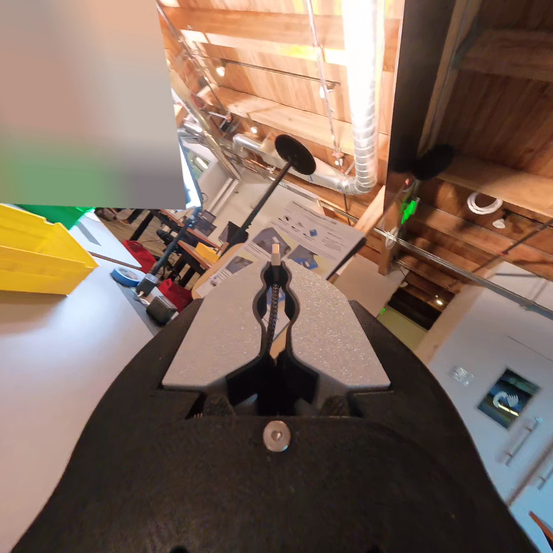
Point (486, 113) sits 7.2 feet from the camera.
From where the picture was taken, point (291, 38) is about 8.0 feet away.
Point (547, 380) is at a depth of 11.0 feet.
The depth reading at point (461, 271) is 12.6 feet.
